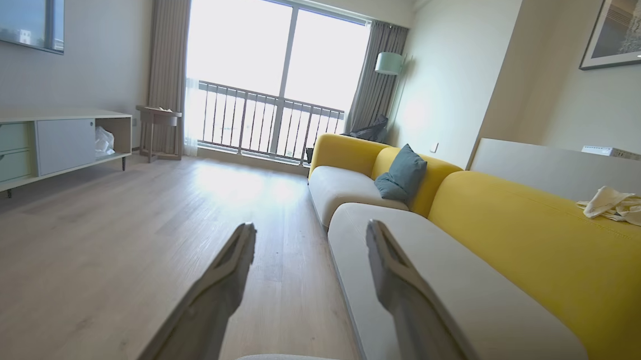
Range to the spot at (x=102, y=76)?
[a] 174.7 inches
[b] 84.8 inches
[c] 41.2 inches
[b]
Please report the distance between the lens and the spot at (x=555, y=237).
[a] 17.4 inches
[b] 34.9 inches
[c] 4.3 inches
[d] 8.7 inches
[b]
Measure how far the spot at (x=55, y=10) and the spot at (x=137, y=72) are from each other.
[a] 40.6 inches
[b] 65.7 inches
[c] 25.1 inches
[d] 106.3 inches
[a]
